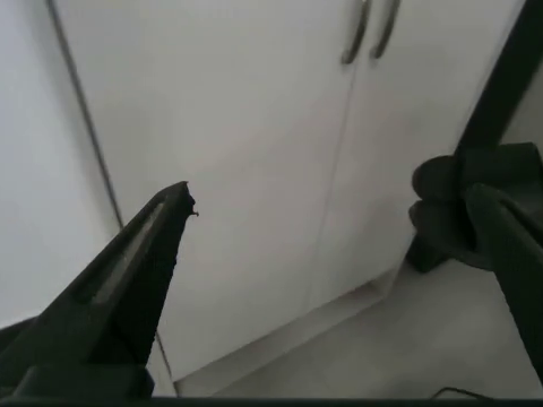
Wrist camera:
> Which lies at the greater depth: the point at column 200, row 25 or the cabinet at column 247, row 135?
the cabinet at column 247, row 135
> What is the distance between the camera and the point at column 292, row 263 in inches?
22.5 inches
> Is it the case that the point at column 179, row 317 is closer to the camera than the point at column 5, row 231? (yes/no)
yes
> Is it the point at column 458, row 289 or the point at column 207, row 137 that's farther from the camera?
the point at column 458, row 289
> Check: the point at column 196, row 81 nearer than 25 inches to camera? (yes/no)
yes
